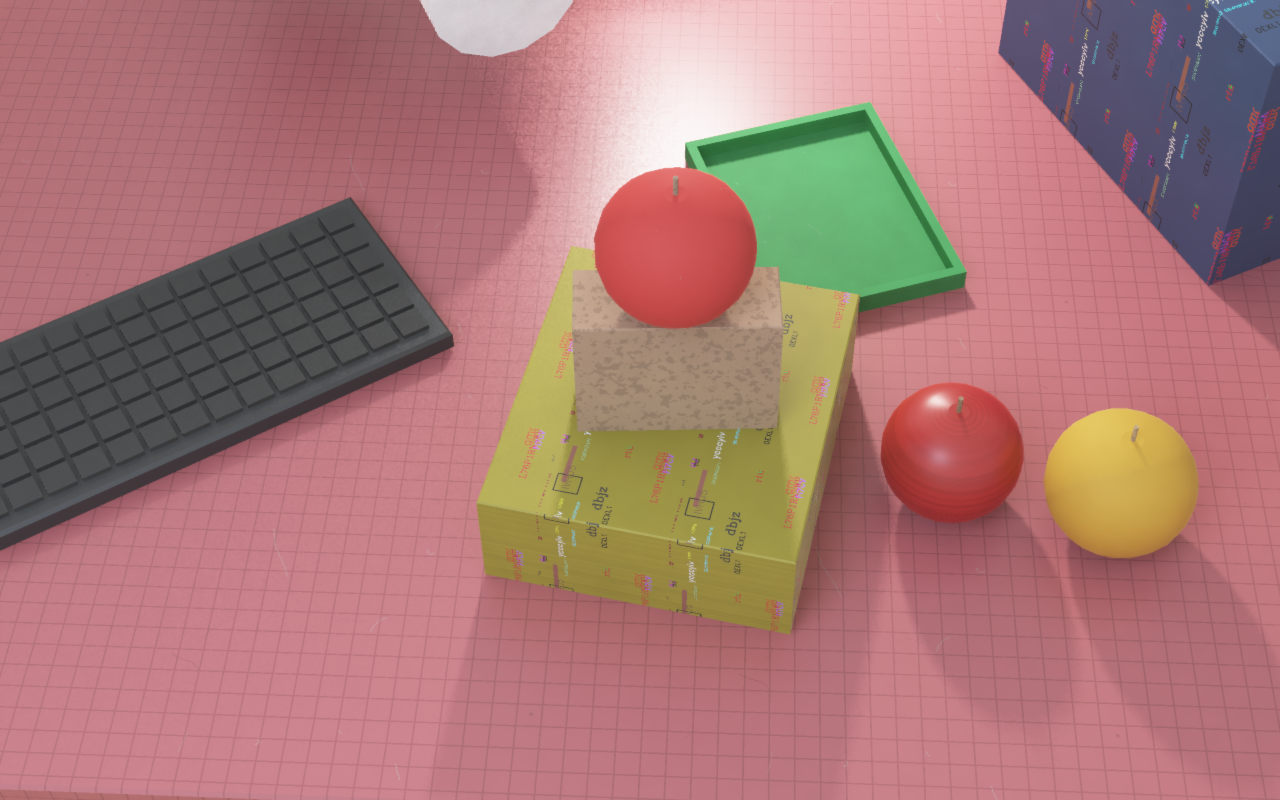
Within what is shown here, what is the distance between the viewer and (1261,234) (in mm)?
1142

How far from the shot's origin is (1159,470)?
98.8cm

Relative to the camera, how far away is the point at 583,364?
3.190ft

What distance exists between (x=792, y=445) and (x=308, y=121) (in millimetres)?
428

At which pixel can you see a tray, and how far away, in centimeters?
(835,206), 119.9 centimeters

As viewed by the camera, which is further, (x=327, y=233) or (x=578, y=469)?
(x=327, y=233)

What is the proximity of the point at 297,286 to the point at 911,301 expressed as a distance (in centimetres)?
35.2

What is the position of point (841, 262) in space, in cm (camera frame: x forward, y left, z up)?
(116.9, -11.8, 8.0)

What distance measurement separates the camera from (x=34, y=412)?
3.560 feet

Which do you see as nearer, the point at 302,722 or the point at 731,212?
the point at 731,212

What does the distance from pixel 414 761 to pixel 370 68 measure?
0.510 m

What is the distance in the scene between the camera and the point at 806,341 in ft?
3.446

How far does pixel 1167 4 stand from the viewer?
1.098 m

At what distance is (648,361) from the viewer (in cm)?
97.1

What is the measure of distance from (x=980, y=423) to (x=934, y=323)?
0.144 m

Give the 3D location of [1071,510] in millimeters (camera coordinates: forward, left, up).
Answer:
(1002, -216, -55)

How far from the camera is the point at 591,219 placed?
3.931 feet

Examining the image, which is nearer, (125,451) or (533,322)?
(125,451)
